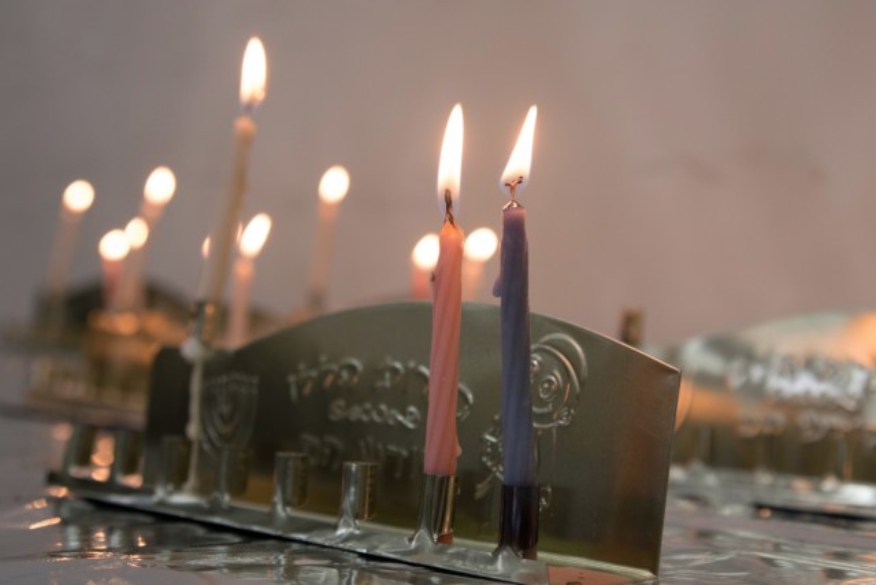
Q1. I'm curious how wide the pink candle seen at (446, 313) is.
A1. 0.8 cm

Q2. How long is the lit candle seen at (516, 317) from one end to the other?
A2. 10.8 cm

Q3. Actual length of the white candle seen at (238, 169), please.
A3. 9.8 cm

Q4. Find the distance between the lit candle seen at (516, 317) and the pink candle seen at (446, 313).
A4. 2.9 cm

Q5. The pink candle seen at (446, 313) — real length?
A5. 11.0 cm

